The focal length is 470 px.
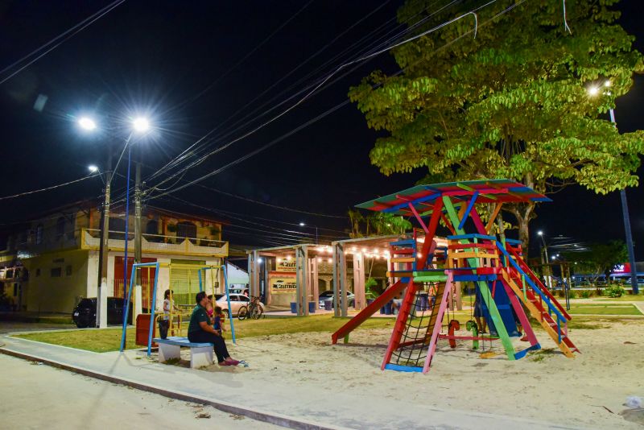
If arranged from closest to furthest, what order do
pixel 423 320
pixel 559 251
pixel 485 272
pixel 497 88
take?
pixel 485 272 < pixel 497 88 < pixel 423 320 < pixel 559 251

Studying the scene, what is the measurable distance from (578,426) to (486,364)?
434 centimetres

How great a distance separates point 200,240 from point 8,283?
20513 mm

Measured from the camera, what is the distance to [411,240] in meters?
10.9

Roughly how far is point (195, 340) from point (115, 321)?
53.3ft

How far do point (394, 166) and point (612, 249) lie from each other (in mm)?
65993

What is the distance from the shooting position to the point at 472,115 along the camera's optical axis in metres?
12.6

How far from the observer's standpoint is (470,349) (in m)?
11.4

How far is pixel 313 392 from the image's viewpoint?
22.9 ft

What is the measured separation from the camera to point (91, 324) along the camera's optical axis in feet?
72.8

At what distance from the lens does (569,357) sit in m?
9.48

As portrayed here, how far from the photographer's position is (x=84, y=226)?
33406 millimetres

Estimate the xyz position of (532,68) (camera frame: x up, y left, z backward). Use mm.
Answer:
(4146, -5973, -13219)

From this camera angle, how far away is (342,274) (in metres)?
23.9

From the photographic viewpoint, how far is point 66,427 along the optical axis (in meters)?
5.61

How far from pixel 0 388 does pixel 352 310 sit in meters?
23.0

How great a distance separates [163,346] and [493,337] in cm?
791

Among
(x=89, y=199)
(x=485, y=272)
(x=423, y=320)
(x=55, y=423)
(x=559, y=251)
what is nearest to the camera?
(x=55, y=423)

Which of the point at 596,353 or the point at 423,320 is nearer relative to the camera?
the point at 596,353

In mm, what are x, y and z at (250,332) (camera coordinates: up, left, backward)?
(-4288, 2590, -16938)

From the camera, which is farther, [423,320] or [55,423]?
[423,320]

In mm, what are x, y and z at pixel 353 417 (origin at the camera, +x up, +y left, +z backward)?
(-2428, -381, -5586)

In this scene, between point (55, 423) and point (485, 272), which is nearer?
point (55, 423)
